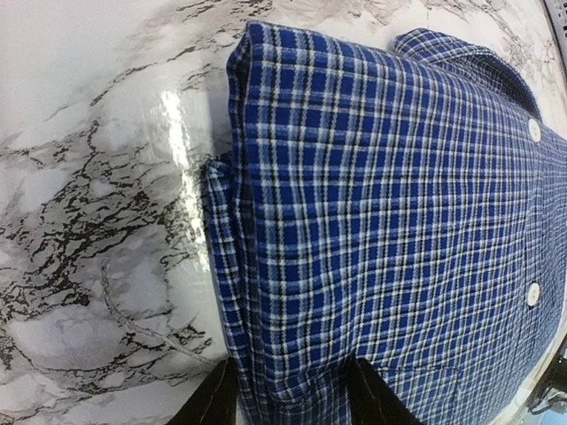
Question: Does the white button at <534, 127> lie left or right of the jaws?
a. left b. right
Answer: b.

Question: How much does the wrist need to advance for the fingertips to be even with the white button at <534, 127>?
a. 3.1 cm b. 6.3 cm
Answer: b.

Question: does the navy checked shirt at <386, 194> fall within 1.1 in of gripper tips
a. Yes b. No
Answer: b.

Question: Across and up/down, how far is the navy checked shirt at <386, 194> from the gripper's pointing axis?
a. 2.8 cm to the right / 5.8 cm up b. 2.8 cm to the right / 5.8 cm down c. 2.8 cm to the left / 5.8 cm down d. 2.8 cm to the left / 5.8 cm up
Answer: a.

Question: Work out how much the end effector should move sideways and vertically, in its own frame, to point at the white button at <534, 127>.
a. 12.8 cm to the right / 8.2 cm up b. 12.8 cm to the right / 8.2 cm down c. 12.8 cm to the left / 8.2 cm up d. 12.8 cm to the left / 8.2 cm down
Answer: a.

